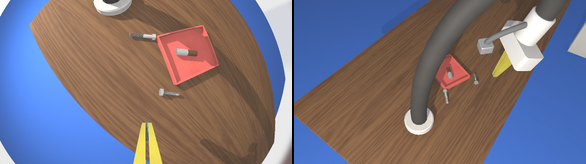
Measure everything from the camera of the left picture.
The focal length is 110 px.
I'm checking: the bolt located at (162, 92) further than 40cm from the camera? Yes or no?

no

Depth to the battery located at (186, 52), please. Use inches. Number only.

8.4

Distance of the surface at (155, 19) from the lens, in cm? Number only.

22.0

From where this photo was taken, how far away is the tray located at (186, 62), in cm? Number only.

22.8

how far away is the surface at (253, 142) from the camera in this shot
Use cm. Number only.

29.6

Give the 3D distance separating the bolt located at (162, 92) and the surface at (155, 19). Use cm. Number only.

16.2

